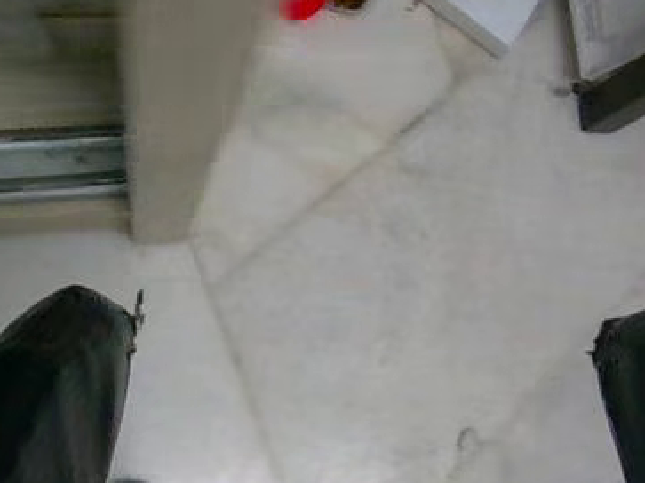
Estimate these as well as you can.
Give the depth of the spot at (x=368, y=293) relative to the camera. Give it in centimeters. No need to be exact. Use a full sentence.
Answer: The depth of the spot at (x=368, y=293) is 69 centimeters.
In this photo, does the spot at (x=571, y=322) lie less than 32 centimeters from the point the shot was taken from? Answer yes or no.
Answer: No
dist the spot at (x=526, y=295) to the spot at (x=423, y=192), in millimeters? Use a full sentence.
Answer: distance from the spot at (x=526, y=295) to the spot at (x=423, y=192) is roughly 149 millimeters
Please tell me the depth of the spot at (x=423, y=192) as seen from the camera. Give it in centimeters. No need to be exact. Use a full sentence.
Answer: From the viewpoint of this photo, the spot at (x=423, y=192) is 72 centimeters away.
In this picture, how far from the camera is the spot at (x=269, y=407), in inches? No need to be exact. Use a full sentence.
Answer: The depth of the spot at (x=269, y=407) is 26 inches.
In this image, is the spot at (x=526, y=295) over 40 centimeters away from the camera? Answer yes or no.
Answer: Yes
